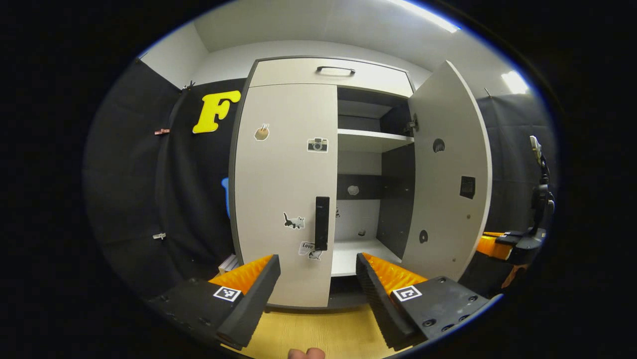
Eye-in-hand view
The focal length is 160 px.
Query: Need depth of the shoe cabinet at (x=328, y=75) from the camera.
Result: The depth is 37.1 cm.
Query: Work out how far the shoe cabinet at (x=328, y=75) is from the spot at pixel (x=439, y=191).
Result: ~46.4 cm
Query: What's the straight distance from the spot at pixel (x=244, y=217) over to the spot at pixel (x=360, y=99)?
Result: 53.1 cm
Query: Distance from the spot at pixel (x=354, y=71) to the spot at pixel (x=195, y=148)?
Result: Best guess: 87.0 cm.
